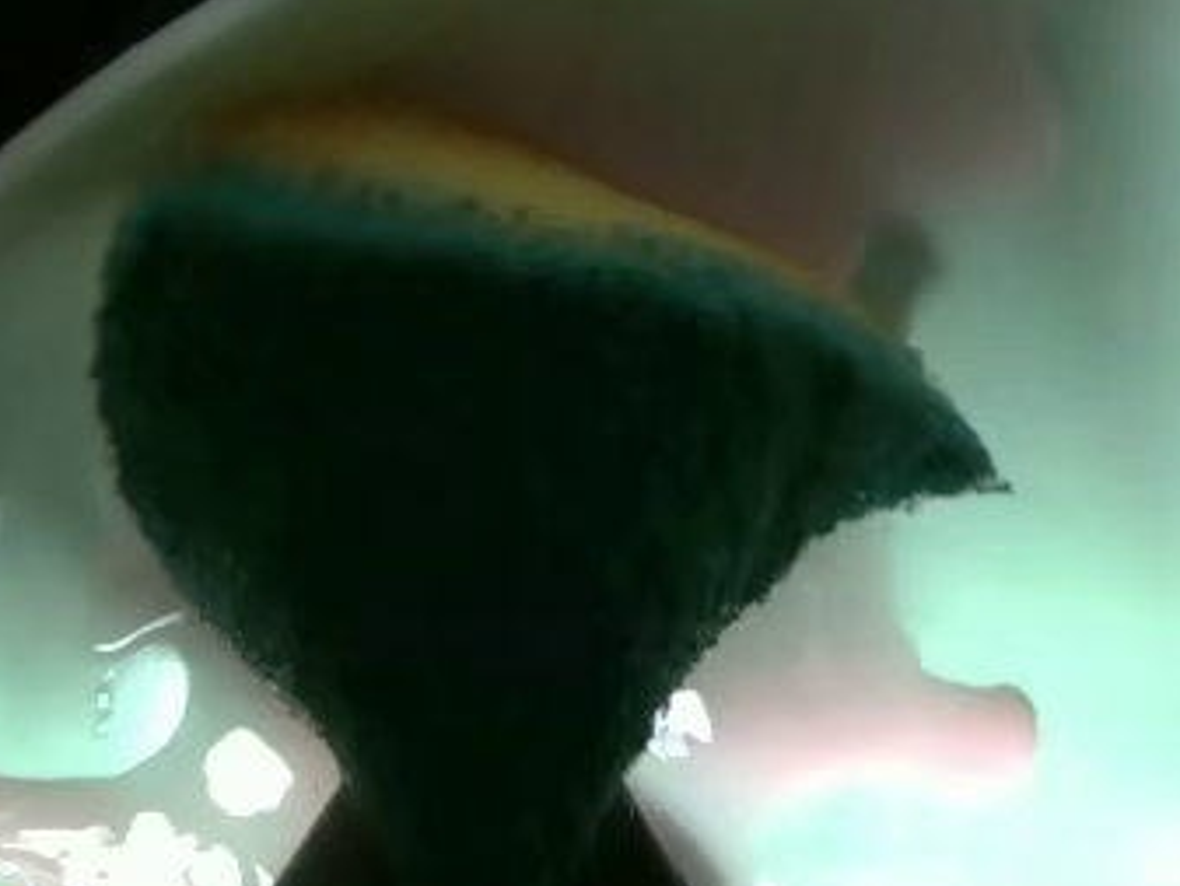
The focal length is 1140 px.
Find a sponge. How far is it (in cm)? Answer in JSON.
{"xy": [498, 414], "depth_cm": 7.0}
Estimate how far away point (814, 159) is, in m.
0.083
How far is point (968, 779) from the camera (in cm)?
10.8
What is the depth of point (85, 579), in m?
0.091
